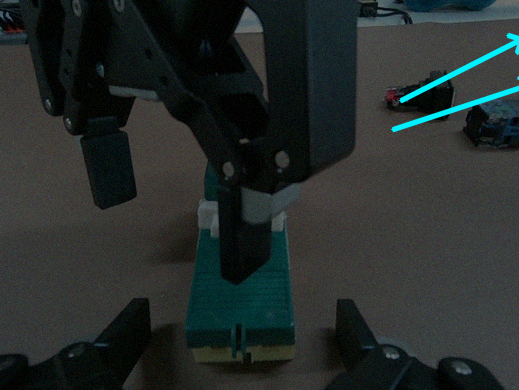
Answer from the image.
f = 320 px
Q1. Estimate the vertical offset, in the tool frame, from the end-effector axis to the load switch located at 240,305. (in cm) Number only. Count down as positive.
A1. -2.4

